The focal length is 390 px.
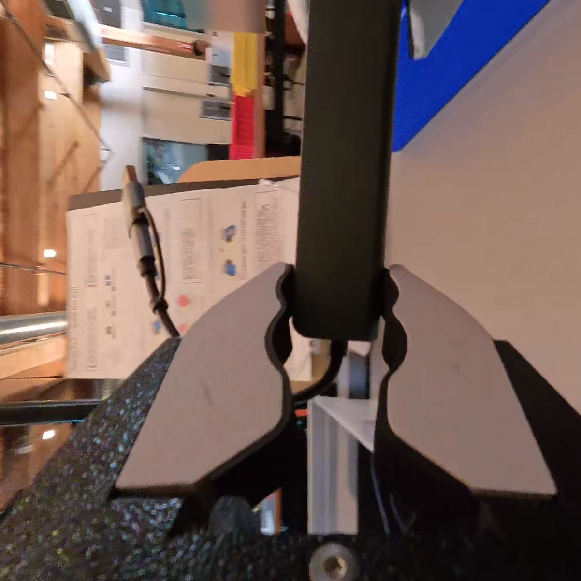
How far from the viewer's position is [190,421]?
2.93 inches

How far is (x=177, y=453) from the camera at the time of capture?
6.9cm

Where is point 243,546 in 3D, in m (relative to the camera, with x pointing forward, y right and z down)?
(0.051, -0.006, 0.034)

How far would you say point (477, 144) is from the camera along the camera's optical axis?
13.39 inches

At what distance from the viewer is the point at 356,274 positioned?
117 millimetres

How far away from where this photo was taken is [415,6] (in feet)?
0.401

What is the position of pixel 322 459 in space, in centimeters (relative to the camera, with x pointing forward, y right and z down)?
(54.8, 4.8, 24.5)

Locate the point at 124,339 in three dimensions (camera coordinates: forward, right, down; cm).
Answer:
(64.6, -25.5, 8.1)

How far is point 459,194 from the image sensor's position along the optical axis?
36.6cm

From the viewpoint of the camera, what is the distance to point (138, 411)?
7.8 cm

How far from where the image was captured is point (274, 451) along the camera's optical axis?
70 mm

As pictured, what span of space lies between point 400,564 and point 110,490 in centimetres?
4.6

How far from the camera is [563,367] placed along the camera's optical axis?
241mm
